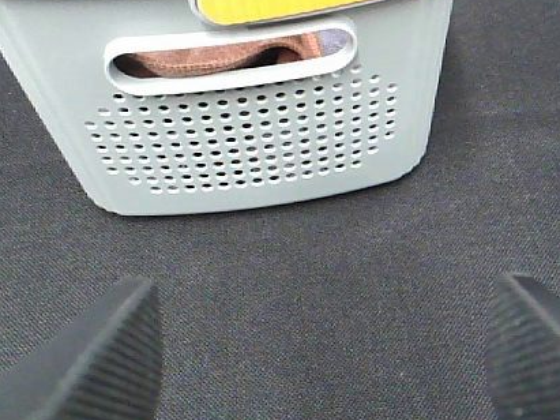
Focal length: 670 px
<question>Find the depth of the grey basket near (255, 145). I need it in centimetres. Reply in plain English.</question>
<answer>Seen from the camera, the grey basket near (255, 145) lies at a depth of 38.1 cm.</answer>
<question>What depth would a depth sensor at the camera report for the surface at (518, 251), in centimetres? Reply in plain English.</question>
<answer>The depth of the surface at (518, 251) is 40.6 cm.</answer>
<question>What's the distance between the surface at (192, 364) and the surface at (416, 21), in centimetres? Reply in plain English.</question>
<answer>Straight-line distance, the surface at (192, 364) to the surface at (416, 21): 22.1 cm.</answer>
